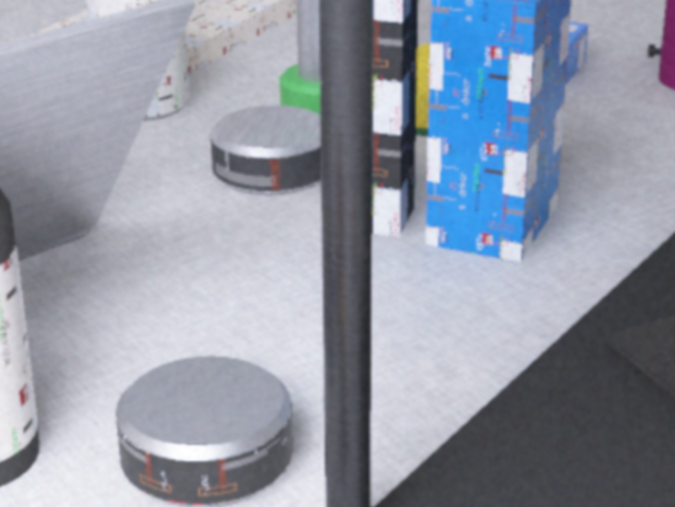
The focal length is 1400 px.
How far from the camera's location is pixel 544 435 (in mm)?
684

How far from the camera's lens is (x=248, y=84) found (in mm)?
1136

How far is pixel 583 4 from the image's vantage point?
4.295 feet

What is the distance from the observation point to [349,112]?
518mm

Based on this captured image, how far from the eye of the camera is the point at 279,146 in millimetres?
940

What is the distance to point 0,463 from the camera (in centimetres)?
66.7

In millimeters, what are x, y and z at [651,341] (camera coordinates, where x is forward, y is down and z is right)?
(743, 46, 165)

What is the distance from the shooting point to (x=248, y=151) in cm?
93.7

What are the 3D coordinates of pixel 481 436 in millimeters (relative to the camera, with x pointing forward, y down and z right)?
(682, 88, 69)

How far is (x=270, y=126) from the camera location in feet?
3.180

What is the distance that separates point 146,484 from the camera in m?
0.658
